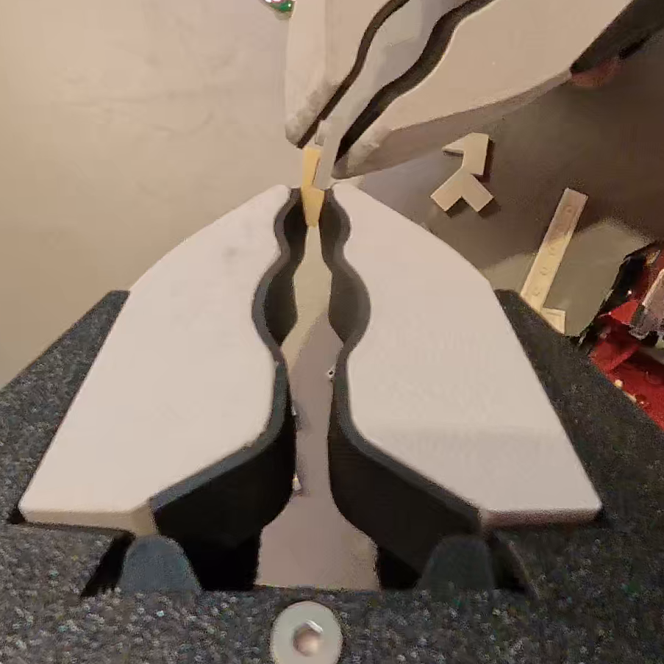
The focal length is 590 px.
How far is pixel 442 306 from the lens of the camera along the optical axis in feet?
0.305

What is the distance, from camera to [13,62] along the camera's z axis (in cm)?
23.0

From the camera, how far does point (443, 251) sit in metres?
0.103

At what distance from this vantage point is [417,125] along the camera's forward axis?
4.80 inches

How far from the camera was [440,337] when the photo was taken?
3.46 inches

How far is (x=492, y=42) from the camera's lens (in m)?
0.114

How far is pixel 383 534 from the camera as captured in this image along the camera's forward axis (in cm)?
7.8

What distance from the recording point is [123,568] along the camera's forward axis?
0.063 metres
